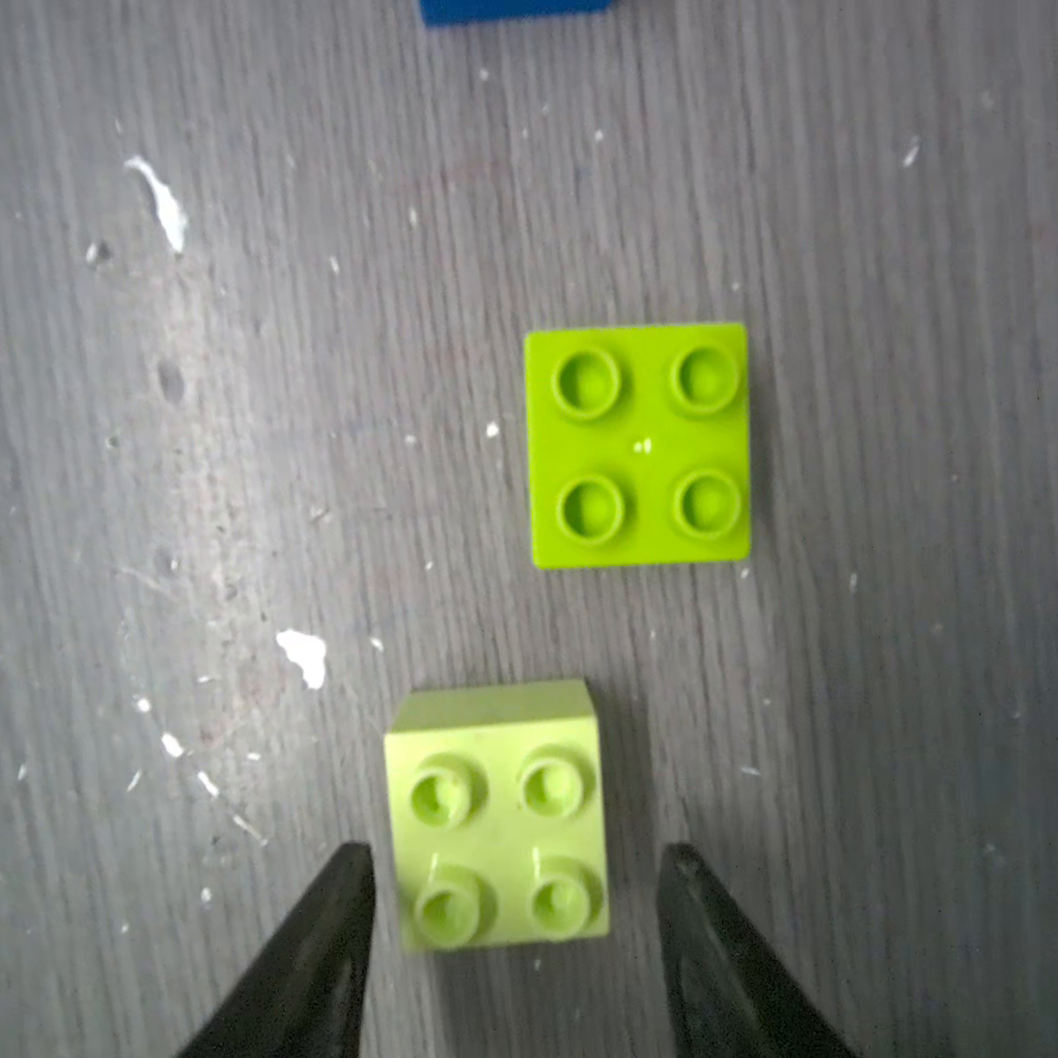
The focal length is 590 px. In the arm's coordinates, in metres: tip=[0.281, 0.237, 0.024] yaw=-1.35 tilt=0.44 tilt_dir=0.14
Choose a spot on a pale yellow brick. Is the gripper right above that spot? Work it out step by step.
Pale yellow brick: at (498, 816)
Spot straight below the gripper: (538, 871)
Gap right in the picture ≈ -0.007 m
Gap up in the picture ≈ 0.012 m
Picture right, in the arm's axes = (cos(yaw), sin(yaw)) = (cos(-1.35), sin(-1.35)) = (0.219, -0.976)
Picture up, in the arm's axes = (-sin(yaw), cos(yaw)) = (0.976, 0.219)
Move = gap right · picture right + gap up · picture up = -0.007 · (0.219, -0.976) + 0.012 · (0.976, 0.219) = (0.010, 0.009) m
Goal = tip + move = (0.281, 0.237) + (0.010, 0.009) = (0.291, 0.246) m
Length of the move = √(0.010² + 0.009²) = 0.013 m
Lined up (within 0.02 m)? 0.013 < 0.02, so yes
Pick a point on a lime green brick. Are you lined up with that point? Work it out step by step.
Lime green brick: at (635, 443)
Spot straight below the gripper: (538, 871)
Gap right in the picture ≈ 0.013 m
Gap up in the picture ≈ 0.062 m
Picture right, in the arm's axes = (cos(yaw), sin(yaw)) = (cos(-1.35), sin(-1.35)) = (0.219, -0.976)
Picture up, in the arm's axes = (-sin(yaw), cos(yaw)) = (0.976, 0.219)
Move = gap right · picture right + gap up · picture up = 0.013 · (0.219, -0.976) + 0.062 · (0.976, 0.219) = (0.063, 0.001) m
Goal = tip + move = (0.281, 0.237) + (0.063, 0.001) = (0.344, 0.238) m
Length of the move = √(0.063² + 0.001²) = 0.063 m
Lined up (within 0.02 m)? 0.063 ≥ 0.02, so no
